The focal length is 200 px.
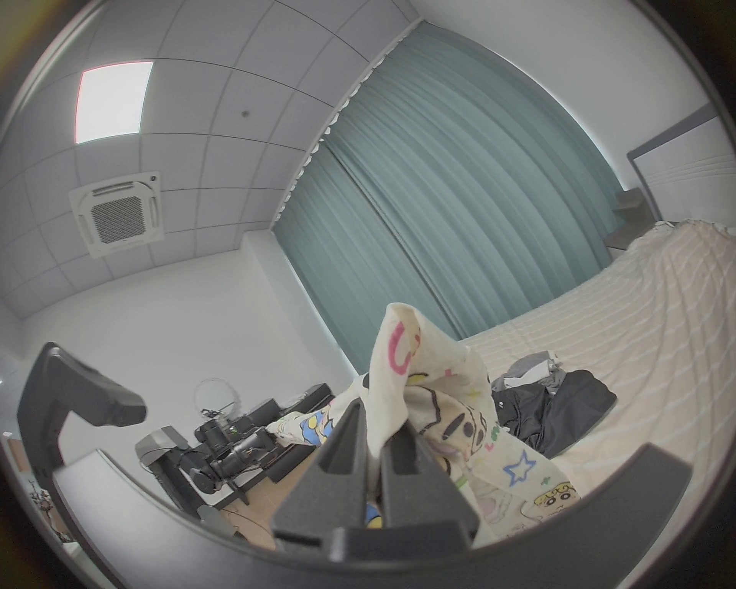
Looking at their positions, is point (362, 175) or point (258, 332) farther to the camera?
point (258, 332)

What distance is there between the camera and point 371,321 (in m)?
2.21

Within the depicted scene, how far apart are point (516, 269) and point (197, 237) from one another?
343.8 cm

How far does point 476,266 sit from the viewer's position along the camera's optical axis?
4.654ft

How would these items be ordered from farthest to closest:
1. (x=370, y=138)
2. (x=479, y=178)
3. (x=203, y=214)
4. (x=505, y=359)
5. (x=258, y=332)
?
(x=258, y=332) → (x=203, y=214) → (x=370, y=138) → (x=479, y=178) → (x=505, y=359)

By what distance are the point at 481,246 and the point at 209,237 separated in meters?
3.13

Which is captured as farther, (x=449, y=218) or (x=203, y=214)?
(x=203, y=214)

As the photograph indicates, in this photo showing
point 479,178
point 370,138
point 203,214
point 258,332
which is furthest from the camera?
point 258,332

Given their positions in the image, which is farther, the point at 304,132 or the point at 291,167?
the point at 291,167

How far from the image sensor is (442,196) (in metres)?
1.40

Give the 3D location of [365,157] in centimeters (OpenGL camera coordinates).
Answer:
(-1.6, 131.6, -167.3)

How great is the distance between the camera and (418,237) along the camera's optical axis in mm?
1629

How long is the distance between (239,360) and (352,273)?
1.74 metres

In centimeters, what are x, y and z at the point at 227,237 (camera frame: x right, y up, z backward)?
(-201.4, 82.2, -243.2)

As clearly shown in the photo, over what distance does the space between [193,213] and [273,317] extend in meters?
1.67

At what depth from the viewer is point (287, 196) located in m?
2.47

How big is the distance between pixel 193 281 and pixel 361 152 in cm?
263.4

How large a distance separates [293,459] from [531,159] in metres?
3.31

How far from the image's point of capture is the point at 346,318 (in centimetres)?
242.4

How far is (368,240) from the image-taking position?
192.4 cm

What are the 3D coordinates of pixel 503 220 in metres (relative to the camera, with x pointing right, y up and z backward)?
(0.981, 0.534, -1.202)

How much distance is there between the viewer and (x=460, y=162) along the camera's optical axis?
4.066 feet

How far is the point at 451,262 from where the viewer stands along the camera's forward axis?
1523 mm
